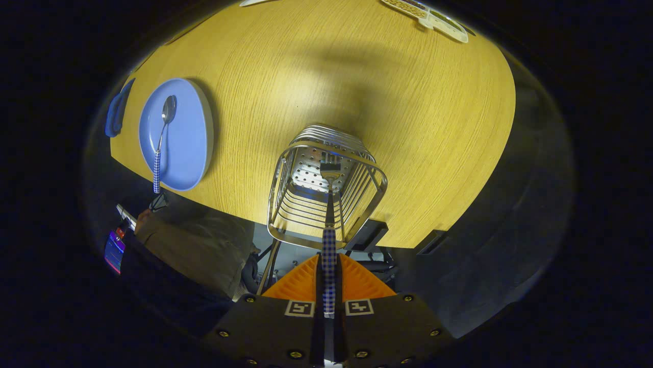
The 3D distance between the holder at 322,189 and the table at 357,76 comes to 0.178 m.
The distance from the camera to the table at 357,76 is 0.149 m.
The holder at 322,189 lies at roughly 0.237 m from the camera.
The spot at pixel 251,186 appears at a camera distance of 0.243 m.
In camera coordinates, the spot at pixel 229,121 has a depth of 0.178 m.
Looking through the camera, the spot at pixel 291,168 is about 0.209 m away.
From the lens, the spot at pixel 316,168 is about 0.216 m away.
